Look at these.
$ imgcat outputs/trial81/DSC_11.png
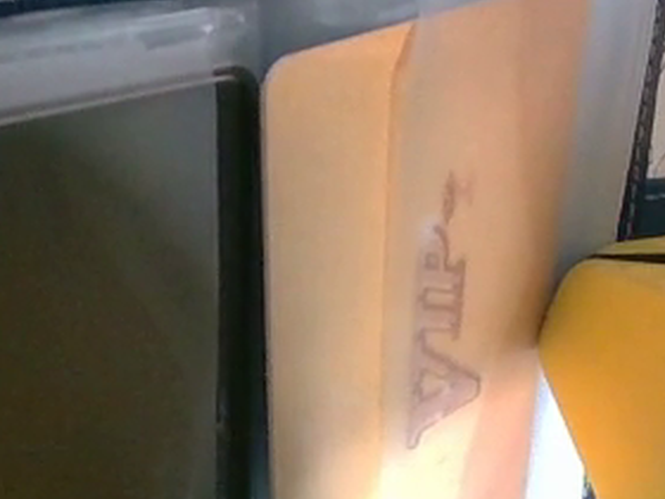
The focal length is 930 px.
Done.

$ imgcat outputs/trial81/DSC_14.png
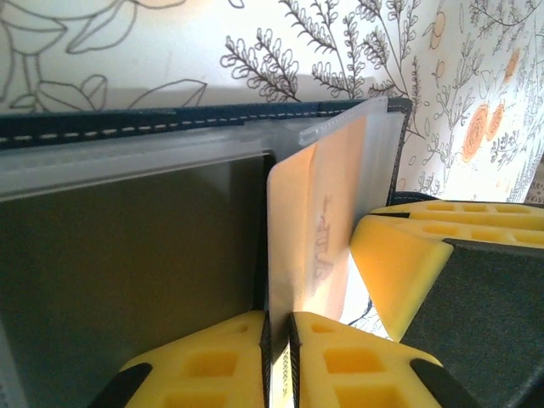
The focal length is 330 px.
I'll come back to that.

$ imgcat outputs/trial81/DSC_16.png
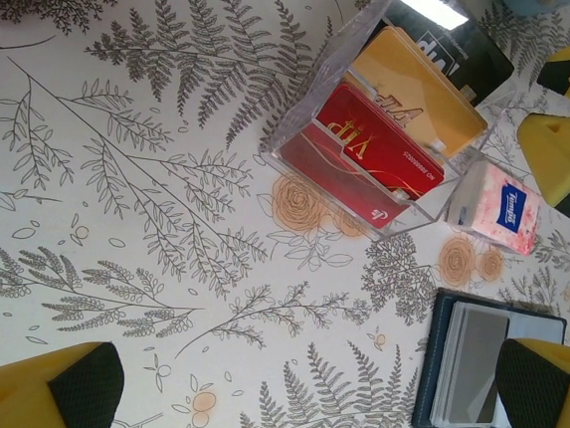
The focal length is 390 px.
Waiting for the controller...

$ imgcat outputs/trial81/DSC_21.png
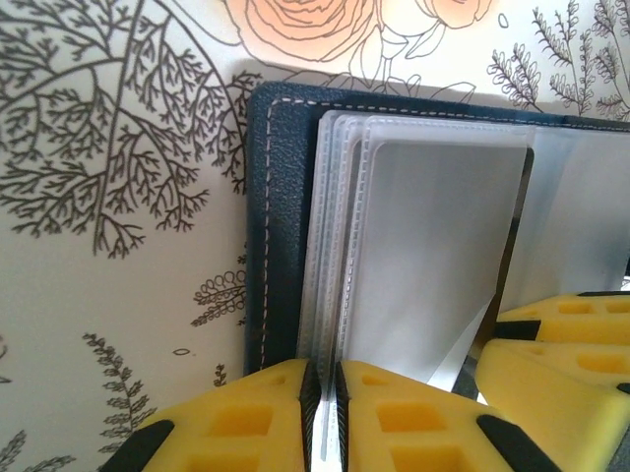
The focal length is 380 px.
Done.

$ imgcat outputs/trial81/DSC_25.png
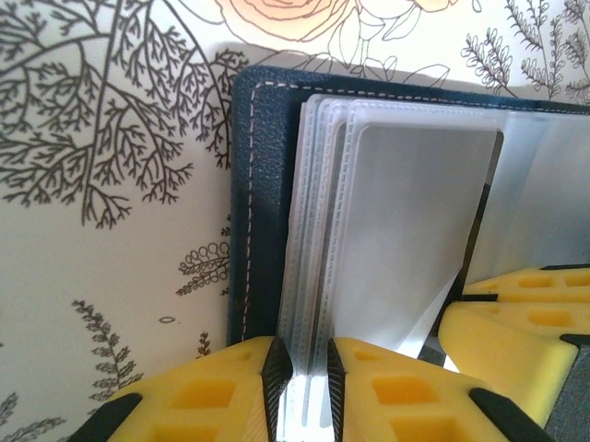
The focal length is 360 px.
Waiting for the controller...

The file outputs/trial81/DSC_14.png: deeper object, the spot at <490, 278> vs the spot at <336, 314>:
the spot at <336, 314>
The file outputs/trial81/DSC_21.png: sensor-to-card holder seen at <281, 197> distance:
75 mm
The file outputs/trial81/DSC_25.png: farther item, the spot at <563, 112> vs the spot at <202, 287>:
the spot at <563, 112>
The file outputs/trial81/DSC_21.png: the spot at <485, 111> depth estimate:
97 mm
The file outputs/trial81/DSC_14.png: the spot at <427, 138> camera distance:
162 mm
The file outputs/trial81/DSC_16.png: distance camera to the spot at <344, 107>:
206 mm
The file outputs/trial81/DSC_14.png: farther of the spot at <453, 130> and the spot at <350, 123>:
the spot at <453, 130>
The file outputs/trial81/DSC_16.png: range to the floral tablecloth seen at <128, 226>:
202 mm
